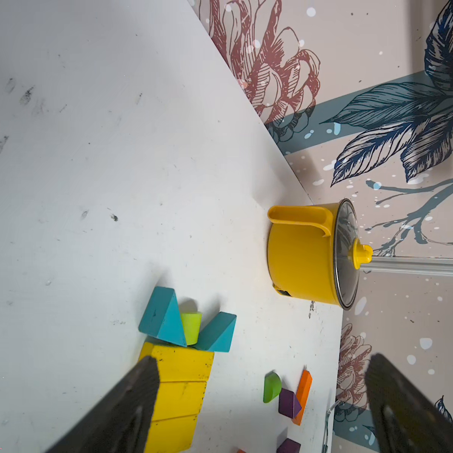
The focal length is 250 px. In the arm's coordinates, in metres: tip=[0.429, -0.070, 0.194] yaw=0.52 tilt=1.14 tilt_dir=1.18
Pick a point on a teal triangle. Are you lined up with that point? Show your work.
Teal triangle: pixel (161, 323)
Spot straight below the gripper: (50, 313)
Error right in the image: about 0.072 m
Error up in the image: about -0.018 m
Image right, in the arm's axes = (cos(yaw), sin(yaw)) = (cos(0.52), sin(0.52)) = (0.868, 0.497)
Image up, in the arm's axes = (-sin(yaw), cos(yaw)) = (-0.497, 0.868)
Move = error right * image right + error up * image up = 0.072 * (0.868, 0.497) + (-0.018) * (-0.497, 0.868) = (0.071, 0.020) m
New position = tip + move = (0.429, -0.070) + (0.071, 0.020) = (0.500, -0.050) m
Distance to move = sqrt(0.071^2 + 0.020^2) = 0.074 m
Lined up (within 0.02 m)? 0.074 >= 0.02, so no
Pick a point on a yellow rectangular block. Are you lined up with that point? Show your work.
Yellow rectangular block: pixel (181, 397)
Spot straight below the gripper: (50, 313)
Error right in the image: about 0.113 m
Error up in the image: about -0.097 m
Image right, in the arm's axes = (cos(yaw), sin(yaw)) = (cos(0.52), sin(0.52)) = (0.868, 0.497)
Image up, in the arm's axes = (-sin(yaw), cos(yaw)) = (-0.497, 0.868)
Move = error right * image right + error up * image up = 0.113 * (0.868, 0.497) + (-0.097) * (-0.497, 0.868) = (0.146, -0.028) m
New position = tip + move = (0.429, -0.070) + (0.146, -0.028) = (0.575, -0.098) m
Distance to move = sqrt(0.146^2 + (-0.028)^2) = 0.149 m
Lined up (within 0.02 m)? 0.149 >= 0.02, so no
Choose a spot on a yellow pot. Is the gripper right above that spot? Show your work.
Yellow pot: pixel (317, 252)
Spot straight below the gripper: (50, 313)
Error right in the image: about 0.285 m
Error up in the image: about 0.042 m
Image right, in the arm's axes = (cos(yaw), sin(yaw)) = (cos(0.52), sin(0.52)) = (0.868, 0.497)
Image up, in the arm's axes = (-sin(yaw), cos(yaw)) = (-0.497, 0.868)
Move = error right * image right + error up * image up = 0.285 * (0.868, 0.497) + 0.042 * (-0.497, 0.868) = (0.227, 0.178) m
New position = tip + move = (0.429, -0.070) + (0.227, 0.178) = (0.656, 0.108) m
Distance to move = sqrt(0.227^2 + 0.178^2) = 0.288 m
Lined up (within 0.02 m)? 0.288 >= 0.02, so no
